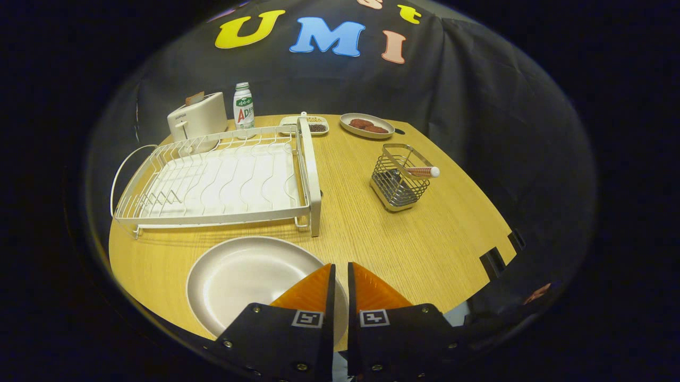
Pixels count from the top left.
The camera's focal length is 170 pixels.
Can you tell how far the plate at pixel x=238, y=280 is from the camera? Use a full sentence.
In camera coordinates, the plate at pixel x=238, y=280 has a depth of 16.3cm.

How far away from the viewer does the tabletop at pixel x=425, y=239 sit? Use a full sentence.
Measured from the camera, the tabletop at pixel x=425, y=239 is 28.1cm away.

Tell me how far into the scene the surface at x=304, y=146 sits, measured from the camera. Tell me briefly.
The camera depth at the surface at x=304, y=146 is 21.6cm.

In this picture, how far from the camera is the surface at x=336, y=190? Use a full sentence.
The range from the camera to the surface at x=336, y=190 is 35.4cm.

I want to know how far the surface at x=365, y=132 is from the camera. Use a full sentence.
From the viewpoint of this photo, the surface at x=365, y=132 is 51.4cm away.

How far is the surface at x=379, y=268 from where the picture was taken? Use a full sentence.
The z-distance from the camera to the surface at x=379, y=268 is 23.4cm.

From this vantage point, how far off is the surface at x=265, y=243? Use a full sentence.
By my estimate, the surface at x=265, y=243 is 20.1cm from the camera.

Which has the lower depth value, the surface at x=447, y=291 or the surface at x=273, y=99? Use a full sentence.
The nearer to the camera, of the surface at x=447, y=291 and the surface at x=273, y=99, is the surface at x=447, y=291.

